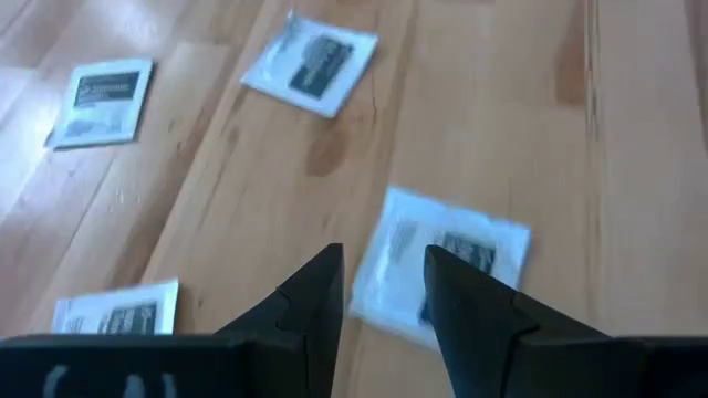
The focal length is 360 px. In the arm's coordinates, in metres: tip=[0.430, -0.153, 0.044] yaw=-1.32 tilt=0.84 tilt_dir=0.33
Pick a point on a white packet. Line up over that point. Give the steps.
White packet: at (305, 71)
Where the gripper would land: (391, 292)
Offset right in the picture ≈ -0.040 m
Offset up in the picture ≈ 0.114 m
Picture right, in the arm's axes = (cos(yaw), sin(yaw)) = (cos(-1.32), sin(-1.32)) = (0.248, -0.969)
Picture up, in the arm's axes = (-sin(yaw), cos(yaw)) = (0.969, 0.248)
Move = offset right * picture right + offset up * picture up = -0.040 * (0.248, -0.969) + 0.114 * (0.969, 0.248) = (0.101, 0.067) m
New position = tip + move = (0.430, -0.153) + (0.101, 0.067) = (0.531, -0.086) m
Distance to move = sqrt(0.101^2 + 0.067^2) = 0.121 m
Lined up before the move (within 0.02 m)? 0.121 >= 0.02, so no
